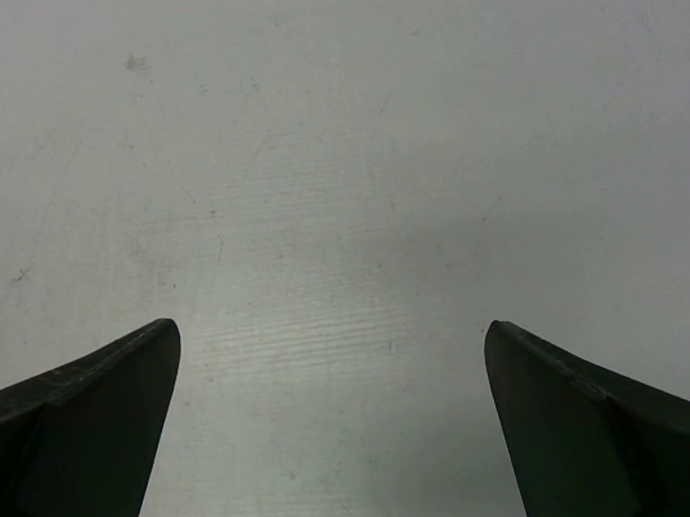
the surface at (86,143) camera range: 356 millimetres
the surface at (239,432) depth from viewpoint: 301 millimetres
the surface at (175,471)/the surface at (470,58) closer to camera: The surface at (175,471)
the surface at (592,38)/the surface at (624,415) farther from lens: The surface at (592,38)
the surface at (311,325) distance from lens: 312 millimetres
